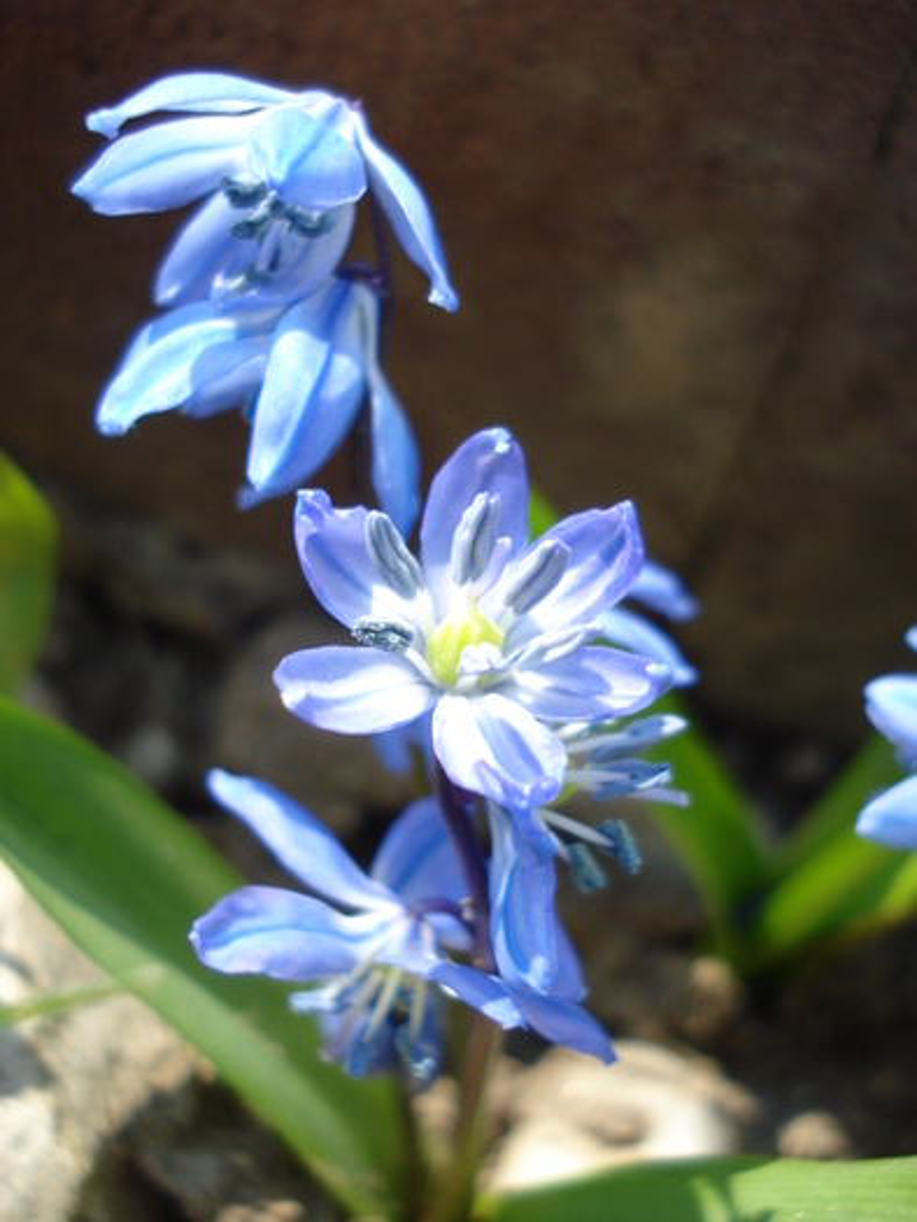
Give me a length estimate for the flower petal located at <389, 431>. I need it in inches. 0.7 inches
What is the length of the flower cluster located at <417, 624> at its widest or tallest, whichever is longer (inches)? 2.7 inches
